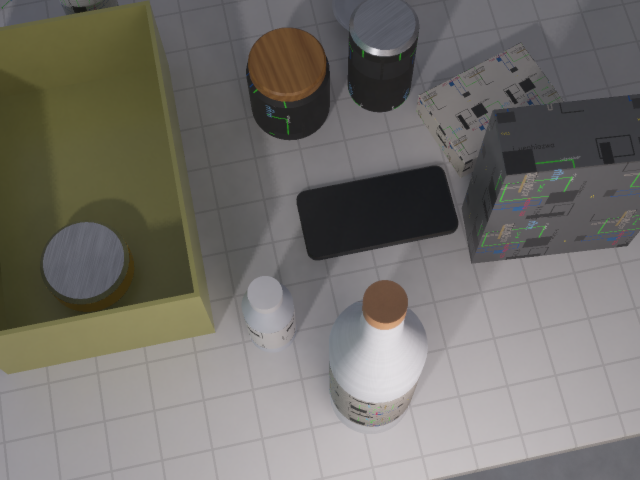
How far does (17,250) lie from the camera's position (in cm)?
100.2

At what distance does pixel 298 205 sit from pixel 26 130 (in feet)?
0.968

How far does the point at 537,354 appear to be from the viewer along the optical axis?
0.963 metres

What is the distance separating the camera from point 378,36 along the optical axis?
0.944m

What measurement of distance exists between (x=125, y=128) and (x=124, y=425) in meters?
0.306

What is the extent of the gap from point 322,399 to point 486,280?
198mm

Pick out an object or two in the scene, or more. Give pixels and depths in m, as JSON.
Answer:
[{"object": "phone", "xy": [376, 212], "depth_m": 1.006}]

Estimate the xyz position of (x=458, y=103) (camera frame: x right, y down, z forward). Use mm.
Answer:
(139, -137, 1014)

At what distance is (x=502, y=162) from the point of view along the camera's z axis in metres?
0.801

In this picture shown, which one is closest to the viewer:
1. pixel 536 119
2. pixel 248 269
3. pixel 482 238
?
pixel 536 119

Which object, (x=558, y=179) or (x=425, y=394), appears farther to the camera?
(x=425, y=394)

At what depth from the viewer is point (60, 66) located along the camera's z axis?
3.380ft

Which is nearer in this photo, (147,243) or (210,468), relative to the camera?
(210,468)

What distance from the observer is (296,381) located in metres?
0.957

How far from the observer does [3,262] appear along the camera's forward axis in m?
0.998

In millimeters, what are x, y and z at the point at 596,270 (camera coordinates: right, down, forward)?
(270, 30, 991)

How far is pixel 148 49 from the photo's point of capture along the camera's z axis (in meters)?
1.034

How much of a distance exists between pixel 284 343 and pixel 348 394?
15.6cm
